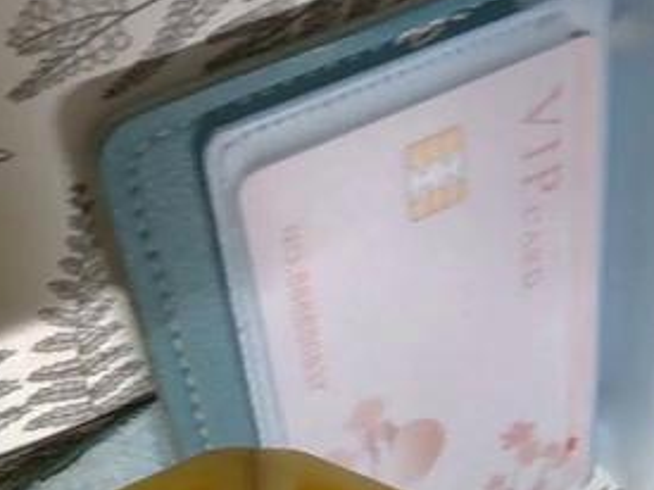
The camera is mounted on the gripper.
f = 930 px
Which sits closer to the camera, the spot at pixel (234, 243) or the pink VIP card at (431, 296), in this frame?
spot at pixel (234, 243)
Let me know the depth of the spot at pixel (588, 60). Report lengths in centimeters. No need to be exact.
12
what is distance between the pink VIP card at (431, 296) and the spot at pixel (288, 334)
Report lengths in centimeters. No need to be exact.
2
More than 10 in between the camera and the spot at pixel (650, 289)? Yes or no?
no
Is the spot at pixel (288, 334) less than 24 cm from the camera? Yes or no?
yes
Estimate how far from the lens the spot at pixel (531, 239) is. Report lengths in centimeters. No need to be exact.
13
